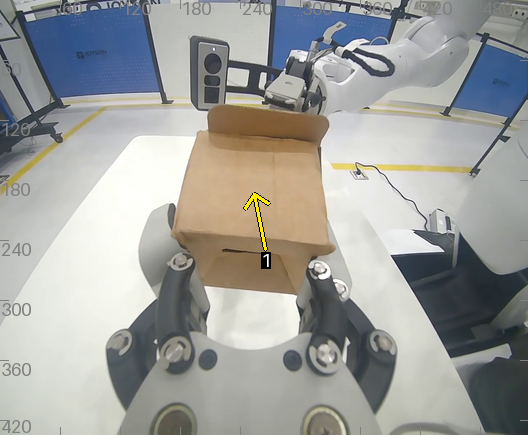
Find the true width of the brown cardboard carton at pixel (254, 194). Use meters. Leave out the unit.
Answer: 0.077
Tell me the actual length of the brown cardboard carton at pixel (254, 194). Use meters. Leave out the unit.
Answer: 0.120
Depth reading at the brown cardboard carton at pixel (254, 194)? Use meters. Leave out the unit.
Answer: 0.104
